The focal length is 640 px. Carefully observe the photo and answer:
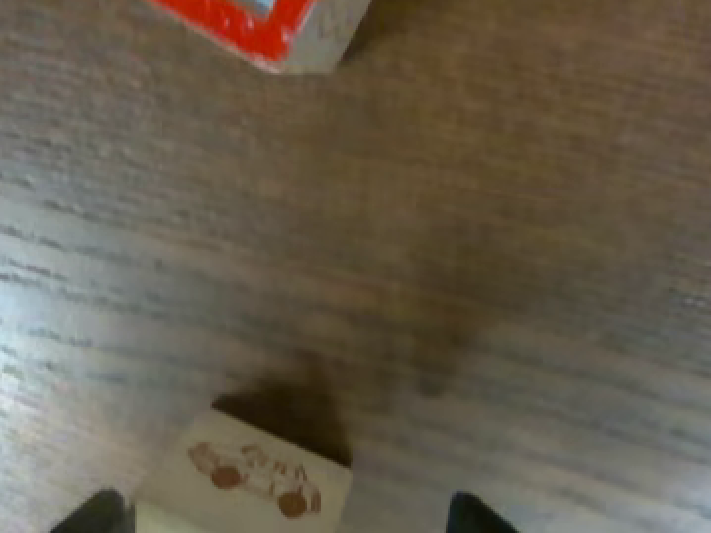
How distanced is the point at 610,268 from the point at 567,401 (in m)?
0.023

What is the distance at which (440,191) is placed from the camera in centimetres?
10.3

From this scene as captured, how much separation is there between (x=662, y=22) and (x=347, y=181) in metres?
0.048

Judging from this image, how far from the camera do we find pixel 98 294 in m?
0.117

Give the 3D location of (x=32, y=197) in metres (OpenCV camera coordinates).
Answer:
(-0.060, -0.013, 0.113)

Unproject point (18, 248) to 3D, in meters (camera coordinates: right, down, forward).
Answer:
(-0.065, -0.004, 0.117)

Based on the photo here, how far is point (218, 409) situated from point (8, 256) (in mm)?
50

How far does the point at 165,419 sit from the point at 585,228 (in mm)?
83

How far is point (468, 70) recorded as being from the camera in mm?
97

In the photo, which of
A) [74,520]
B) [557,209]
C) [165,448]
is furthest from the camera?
[165,448]

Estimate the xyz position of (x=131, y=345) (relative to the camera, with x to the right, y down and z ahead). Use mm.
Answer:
(-43, 15, 119)

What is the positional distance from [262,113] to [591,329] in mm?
62

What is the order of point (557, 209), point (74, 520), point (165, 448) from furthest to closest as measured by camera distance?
1. point (165, 448)
2. point (557, 209)
3. point (74, 520)

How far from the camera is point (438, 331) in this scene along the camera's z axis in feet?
0.359

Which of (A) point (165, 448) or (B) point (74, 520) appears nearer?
(B) point (74, 520)

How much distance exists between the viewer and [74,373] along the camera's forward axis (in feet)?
0.405

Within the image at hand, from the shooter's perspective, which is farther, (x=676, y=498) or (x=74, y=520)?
(x=676, y=498)

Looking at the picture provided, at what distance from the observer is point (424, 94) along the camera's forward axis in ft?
0.325

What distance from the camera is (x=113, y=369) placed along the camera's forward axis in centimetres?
12.1

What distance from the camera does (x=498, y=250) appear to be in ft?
0.342

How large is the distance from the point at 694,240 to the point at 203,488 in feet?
0.272

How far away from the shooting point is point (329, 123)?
0.336 feet

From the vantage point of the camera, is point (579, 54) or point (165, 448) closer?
point (579, 54)
